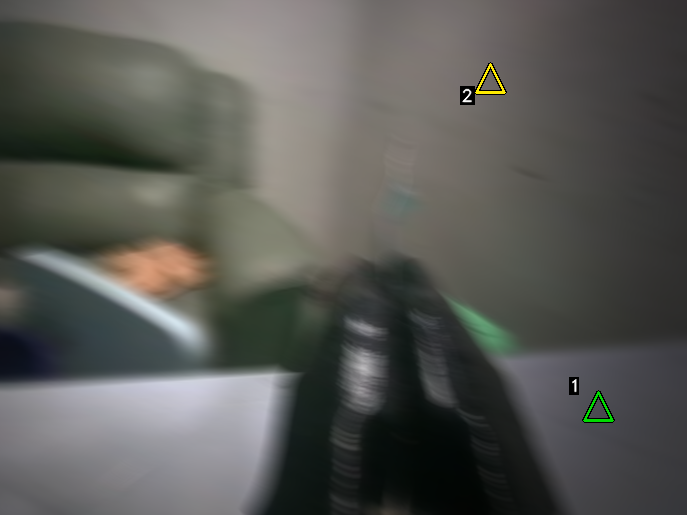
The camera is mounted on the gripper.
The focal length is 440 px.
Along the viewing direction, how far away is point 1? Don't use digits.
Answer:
thirty-eight centimetres
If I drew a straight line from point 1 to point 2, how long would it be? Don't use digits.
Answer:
seventy-one centimetres
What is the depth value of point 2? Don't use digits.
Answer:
ninety centimetres
